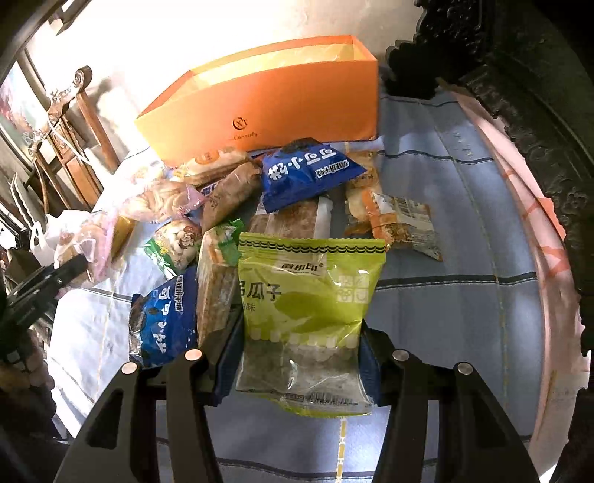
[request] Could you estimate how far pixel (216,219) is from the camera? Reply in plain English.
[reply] The depth of pixel (216,219) is 214 mm.
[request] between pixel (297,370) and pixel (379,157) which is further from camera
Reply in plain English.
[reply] As for pixel (297,370) and pixel (379,157), the farther away is pixel (379,157).
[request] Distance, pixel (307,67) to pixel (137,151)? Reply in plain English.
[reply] The Euclidean distance from pixel (307,67) to pixel (137,151) measures 466 mm.
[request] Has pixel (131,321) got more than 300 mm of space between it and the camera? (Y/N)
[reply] N
